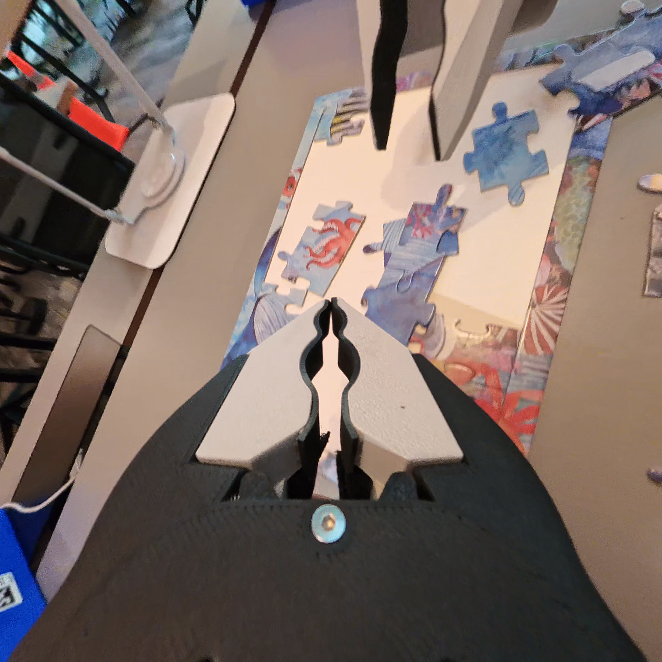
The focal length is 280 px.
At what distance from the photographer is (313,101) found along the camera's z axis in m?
0.263

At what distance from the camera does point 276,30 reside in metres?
0.320

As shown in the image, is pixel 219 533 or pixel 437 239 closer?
pixel 219 533

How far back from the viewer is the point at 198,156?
326 mm

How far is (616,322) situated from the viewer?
5.12 inches

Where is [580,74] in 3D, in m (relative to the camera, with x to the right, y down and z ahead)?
(0.144, -0.149, 0.161)

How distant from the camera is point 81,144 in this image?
0.986 metres

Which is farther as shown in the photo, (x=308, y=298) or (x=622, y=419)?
(x=308, y=298)

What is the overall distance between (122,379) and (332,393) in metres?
0.251

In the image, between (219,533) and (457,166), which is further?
(457,166)

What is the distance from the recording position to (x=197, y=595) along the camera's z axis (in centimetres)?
4.1

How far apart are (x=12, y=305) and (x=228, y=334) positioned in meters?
3.886

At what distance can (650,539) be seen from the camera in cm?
11.1

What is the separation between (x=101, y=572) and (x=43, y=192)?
1400 millimetres

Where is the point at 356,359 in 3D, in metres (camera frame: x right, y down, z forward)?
(0.009, 0.010, 0.094)

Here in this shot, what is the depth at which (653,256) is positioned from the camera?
0.129 meters

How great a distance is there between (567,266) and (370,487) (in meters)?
0.160
